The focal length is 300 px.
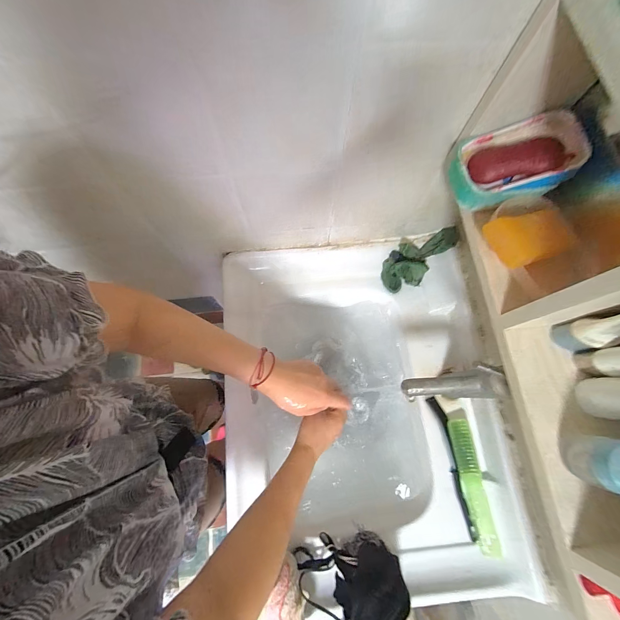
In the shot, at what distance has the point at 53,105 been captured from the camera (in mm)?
289

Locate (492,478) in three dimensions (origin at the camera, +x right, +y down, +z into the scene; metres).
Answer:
(0.307, 0.284, 0.498)

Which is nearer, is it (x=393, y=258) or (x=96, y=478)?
(x=96, y=478)

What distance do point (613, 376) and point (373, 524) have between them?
418 mm

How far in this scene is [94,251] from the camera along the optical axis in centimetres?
52.5

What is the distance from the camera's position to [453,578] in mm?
460

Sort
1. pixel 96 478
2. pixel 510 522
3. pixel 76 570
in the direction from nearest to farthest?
pixel 76 570 → pixel 96 478 → pixel 510 522

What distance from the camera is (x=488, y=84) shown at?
308mm

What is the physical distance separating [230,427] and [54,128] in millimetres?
472

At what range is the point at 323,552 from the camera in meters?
0.477

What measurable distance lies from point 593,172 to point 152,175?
1.715 feet

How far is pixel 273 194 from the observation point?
1.457ft

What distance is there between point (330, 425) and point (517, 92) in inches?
18.96

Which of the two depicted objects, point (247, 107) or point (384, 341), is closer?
point (247, 107)

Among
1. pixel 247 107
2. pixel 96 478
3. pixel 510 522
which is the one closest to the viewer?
pixel 96 478

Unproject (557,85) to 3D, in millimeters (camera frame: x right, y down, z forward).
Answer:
(251, -228, 300)

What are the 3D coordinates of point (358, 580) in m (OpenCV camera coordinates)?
(0.067, 0.374, 0.409)

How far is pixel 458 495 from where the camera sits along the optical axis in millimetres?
514

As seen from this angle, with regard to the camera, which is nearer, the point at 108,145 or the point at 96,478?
the point at 96,478

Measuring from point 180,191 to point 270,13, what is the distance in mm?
241

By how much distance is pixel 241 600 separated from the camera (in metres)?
0.291

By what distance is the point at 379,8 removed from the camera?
0.249 m

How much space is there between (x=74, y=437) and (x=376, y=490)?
48.7cm
